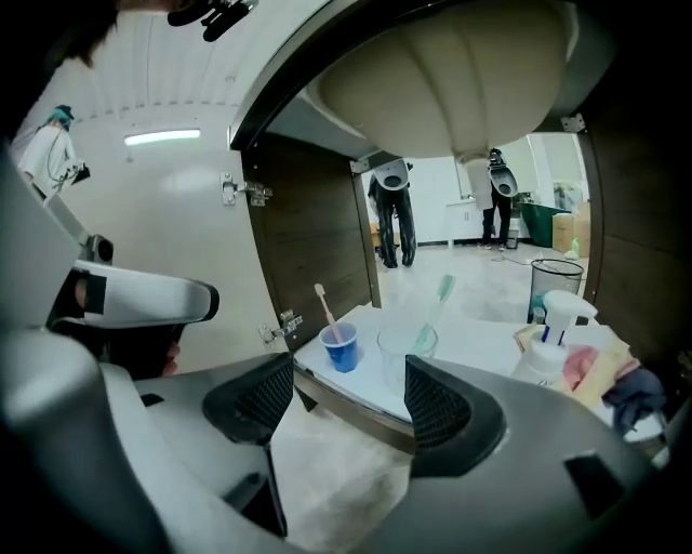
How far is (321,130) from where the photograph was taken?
1.110ft

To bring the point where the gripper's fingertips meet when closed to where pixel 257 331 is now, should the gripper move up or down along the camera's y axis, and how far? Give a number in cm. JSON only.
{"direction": "down", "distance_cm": 5.3}

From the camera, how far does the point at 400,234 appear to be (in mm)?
1709

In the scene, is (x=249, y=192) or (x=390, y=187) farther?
(x=390, y=187)

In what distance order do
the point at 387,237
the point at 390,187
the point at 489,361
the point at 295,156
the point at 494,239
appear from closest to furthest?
the point at 489,361
the point at 295,156
the point at 390,187
the point at 387,237
the point at 494,239

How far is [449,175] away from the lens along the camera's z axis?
265.2 cm

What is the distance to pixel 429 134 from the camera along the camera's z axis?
20.9 centimetres

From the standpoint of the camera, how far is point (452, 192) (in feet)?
8.919

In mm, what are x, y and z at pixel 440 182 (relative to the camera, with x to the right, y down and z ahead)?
(1897, -1908, 2783)

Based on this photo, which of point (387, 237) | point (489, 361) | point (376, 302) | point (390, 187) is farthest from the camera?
point (387, 237)

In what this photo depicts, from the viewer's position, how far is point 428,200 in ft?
9.948

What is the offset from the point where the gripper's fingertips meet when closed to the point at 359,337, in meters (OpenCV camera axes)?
(0.038, 0.097, 0.283)

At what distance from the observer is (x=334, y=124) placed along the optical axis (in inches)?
12.84

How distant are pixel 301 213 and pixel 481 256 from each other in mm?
2168

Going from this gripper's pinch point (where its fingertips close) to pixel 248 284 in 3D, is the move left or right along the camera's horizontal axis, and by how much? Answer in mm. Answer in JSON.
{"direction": "left", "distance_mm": 172}

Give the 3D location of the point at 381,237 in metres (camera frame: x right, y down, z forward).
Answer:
(0.377, -0.430, 1.757)

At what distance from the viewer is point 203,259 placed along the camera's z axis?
0.702 feet

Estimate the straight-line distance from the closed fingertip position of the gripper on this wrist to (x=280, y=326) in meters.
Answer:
0.280

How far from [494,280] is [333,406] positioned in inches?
53.24

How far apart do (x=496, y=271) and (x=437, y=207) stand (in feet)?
7.745

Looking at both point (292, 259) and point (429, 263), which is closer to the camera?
point (292, 259)

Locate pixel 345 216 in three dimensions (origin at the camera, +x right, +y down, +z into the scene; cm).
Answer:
(-0.5, -19.2, 50.9)

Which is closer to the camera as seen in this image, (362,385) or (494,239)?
(362,385)

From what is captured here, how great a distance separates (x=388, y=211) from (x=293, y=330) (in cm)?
159.2

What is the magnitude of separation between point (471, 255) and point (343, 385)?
227.0cm

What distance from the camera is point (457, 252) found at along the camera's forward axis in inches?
83.16

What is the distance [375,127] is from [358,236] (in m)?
0.359
